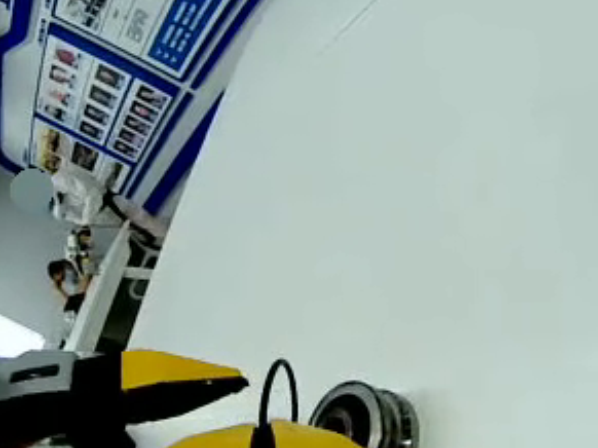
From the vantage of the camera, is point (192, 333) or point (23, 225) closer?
point (192, 333)

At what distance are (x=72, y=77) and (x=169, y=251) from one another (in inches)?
110.05

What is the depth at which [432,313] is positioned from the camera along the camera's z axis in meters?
0.157

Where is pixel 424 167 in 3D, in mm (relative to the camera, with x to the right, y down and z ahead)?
(61, -27, 203)

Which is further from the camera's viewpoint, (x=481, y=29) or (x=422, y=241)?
(x=481, y=29)

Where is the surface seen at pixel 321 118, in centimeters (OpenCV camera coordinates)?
(1.9, -8.7, 35.1)

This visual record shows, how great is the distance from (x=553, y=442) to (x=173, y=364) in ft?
0.439

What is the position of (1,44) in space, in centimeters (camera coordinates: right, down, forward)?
(-222.5, -137.2, 251.8)

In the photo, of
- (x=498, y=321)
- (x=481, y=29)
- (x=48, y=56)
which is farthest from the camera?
(x=48, y=56)

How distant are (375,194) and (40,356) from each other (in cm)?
18.4

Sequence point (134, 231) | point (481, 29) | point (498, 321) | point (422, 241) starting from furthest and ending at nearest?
point (134, 231)
point (481, 29)
point (422, 241)
point (498, 321)

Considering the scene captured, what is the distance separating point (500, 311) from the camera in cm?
13.0

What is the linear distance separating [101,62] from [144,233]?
135.4 cm

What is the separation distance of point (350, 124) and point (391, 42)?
0.242ft

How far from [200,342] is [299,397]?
0.179m

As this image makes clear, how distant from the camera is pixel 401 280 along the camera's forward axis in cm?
18.2

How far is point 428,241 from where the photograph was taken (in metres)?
0.178

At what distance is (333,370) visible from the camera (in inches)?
7.48

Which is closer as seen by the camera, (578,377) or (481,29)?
(578,377)

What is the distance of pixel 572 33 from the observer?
0.471 feet

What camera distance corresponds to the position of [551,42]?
0.154m

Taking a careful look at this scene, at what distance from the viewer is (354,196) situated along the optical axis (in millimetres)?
250

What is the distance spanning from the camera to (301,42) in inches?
21.62
